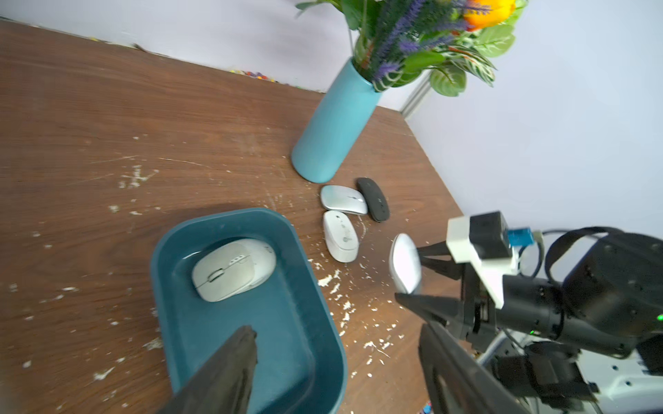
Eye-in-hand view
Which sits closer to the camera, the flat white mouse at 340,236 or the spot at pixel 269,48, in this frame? The flat white mouse at 340,236.
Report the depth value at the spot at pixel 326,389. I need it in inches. 10.4in.
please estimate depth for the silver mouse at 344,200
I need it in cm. 47.1cm.
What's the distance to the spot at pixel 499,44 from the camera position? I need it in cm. 30.7cm.
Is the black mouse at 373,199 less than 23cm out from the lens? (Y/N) N.
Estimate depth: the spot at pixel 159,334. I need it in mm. 254mm.
